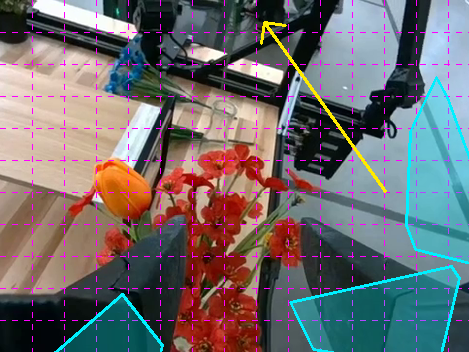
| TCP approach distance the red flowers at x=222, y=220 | 0.130 m |
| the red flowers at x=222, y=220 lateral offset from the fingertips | left 0.008 m |
